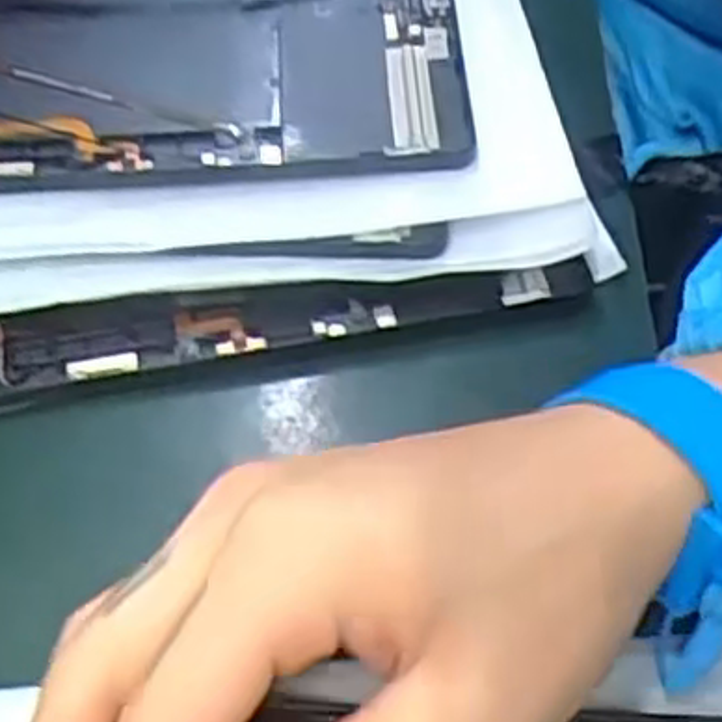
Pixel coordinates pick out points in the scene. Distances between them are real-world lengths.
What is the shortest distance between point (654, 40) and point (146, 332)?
0.449 m

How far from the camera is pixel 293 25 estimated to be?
0.394 meters

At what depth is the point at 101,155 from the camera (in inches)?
13.85

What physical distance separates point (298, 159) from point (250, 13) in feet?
0.251

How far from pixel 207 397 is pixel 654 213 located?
355mm

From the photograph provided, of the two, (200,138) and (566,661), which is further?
(200,138)

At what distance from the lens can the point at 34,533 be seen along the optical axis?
29.8 cm

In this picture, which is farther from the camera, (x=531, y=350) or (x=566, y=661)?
(x=531, y=350)

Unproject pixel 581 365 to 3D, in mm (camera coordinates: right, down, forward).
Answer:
(65, 2, 358)

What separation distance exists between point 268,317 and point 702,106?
41.3 cm

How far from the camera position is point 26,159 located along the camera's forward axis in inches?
13.82

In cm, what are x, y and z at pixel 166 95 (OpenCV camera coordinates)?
(-6.1, -8.3, 37.5)

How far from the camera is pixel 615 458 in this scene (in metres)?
0.246

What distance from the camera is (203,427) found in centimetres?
32.5

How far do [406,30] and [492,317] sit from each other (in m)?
0.108

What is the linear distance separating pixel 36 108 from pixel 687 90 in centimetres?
42.8

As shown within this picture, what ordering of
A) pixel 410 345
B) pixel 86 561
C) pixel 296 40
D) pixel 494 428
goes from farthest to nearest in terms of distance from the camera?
pixel 296 40 → pixel 410 345 → pixel 86 561 → pixel 494 428

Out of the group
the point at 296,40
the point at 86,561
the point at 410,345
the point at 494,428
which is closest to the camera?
the point at 494,428

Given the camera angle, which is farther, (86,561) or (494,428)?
(86,561)

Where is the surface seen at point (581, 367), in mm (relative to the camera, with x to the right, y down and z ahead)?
(65, 2, 358)

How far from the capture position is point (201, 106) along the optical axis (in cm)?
37.2

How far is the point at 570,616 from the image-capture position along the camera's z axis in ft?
0.737

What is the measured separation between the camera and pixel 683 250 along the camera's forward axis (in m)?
0.650
